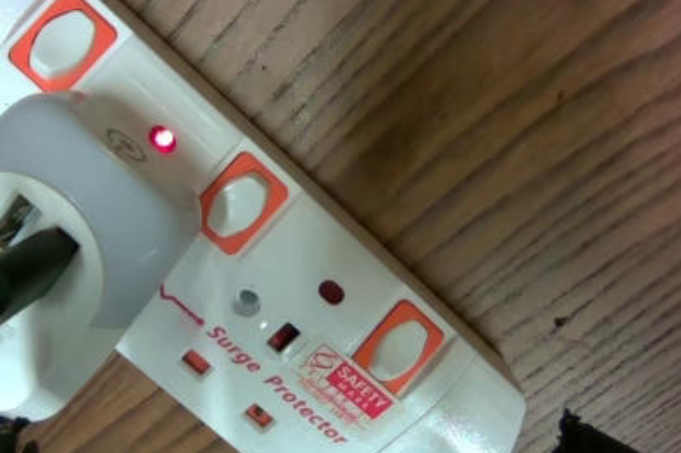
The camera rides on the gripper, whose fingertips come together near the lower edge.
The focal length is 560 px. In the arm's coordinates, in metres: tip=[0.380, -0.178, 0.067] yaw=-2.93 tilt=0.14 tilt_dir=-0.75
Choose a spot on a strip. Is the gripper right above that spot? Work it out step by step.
Strip: at (307, 367)
Spot straight below the gripper: (300, 329)
Error right in the image ~ 0.002 m
Error up in the image ~ -0.011 m
Image right, in the arm's axes = (cos(yaw), sin(yaw)) = (cos(-2.93), sin(-2.93)) = (-0.978, -0.210)
Image up, in the arm's axes = (-sin(yaw), cos(yaw)) = (0.210, -0.978)
Move = error right * image right + error up * image up = 0.002 * (-0.978, -0.210) + (-0.011) * (0.210, -0.978) = (-0.004, 0.010) m
Target = tip + move = (0.380, -0.178) + (-0.004, 0.010) = (0.376, -0.168) m
Distance to move = sqrt((-0.004)**2 + 0.010**2) = 0.011 m
Lined up (within 0.02 m)? 0.011 < 0.02, so yes
